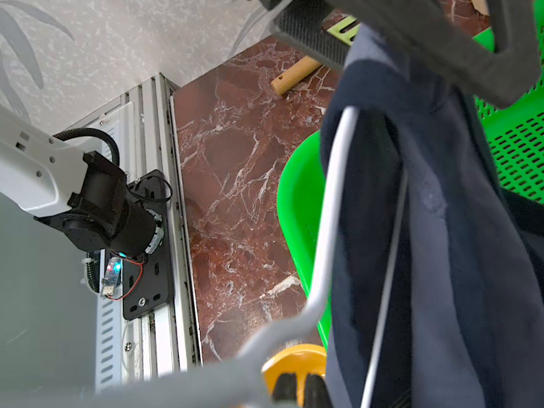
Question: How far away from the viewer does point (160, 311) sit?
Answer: About 456mm.

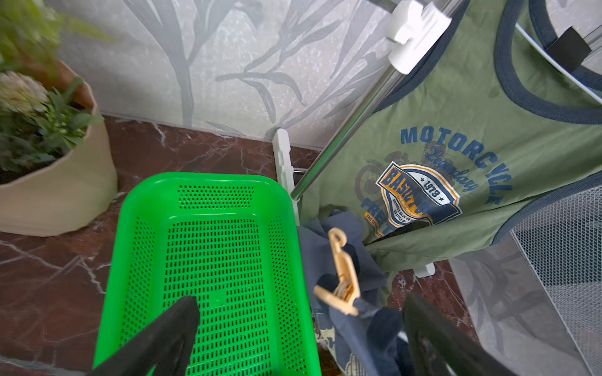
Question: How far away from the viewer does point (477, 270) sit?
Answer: About 645mm.

